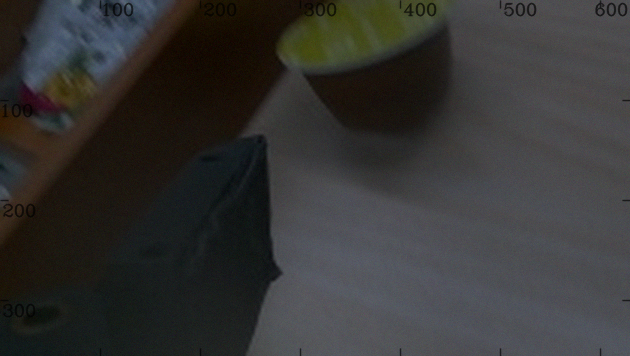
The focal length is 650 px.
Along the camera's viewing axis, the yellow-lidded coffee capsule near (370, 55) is 17.9 centimeters out.
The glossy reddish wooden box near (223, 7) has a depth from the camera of 19.1 centimeters.
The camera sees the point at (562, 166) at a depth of 18.4 centimeters.
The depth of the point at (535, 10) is 21.4 centimeters.
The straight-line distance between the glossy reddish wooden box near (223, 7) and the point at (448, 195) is 8.5 centimeters.
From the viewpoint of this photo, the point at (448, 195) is 19.0 centimeters away.
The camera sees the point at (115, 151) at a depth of 17.6 centimeters.
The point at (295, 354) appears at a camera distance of 18.0 centimeters.
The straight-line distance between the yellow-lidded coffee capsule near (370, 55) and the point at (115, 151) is 7.1 centimeters.
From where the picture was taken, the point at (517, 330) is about 16.6 centimeters away.
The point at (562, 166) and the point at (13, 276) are 14.5 centimeters apart.
